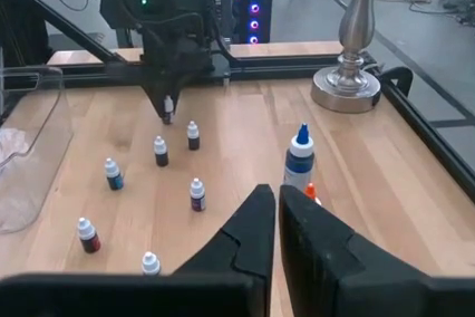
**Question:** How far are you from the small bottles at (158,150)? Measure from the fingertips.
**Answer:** 442 mm

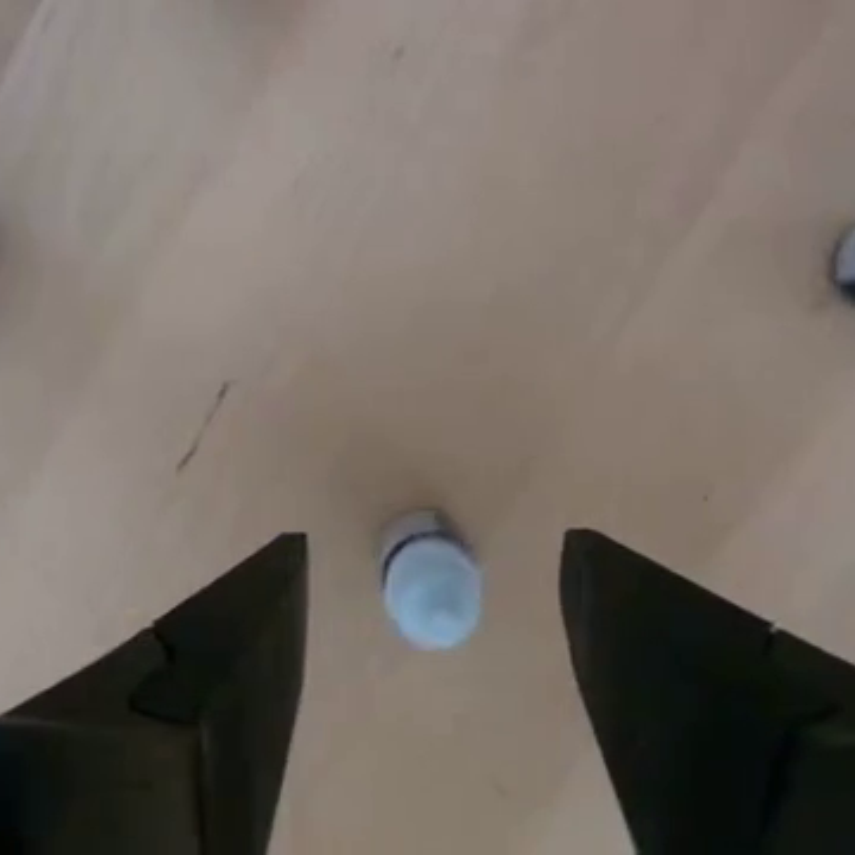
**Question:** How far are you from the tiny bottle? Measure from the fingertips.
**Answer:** 27 mm

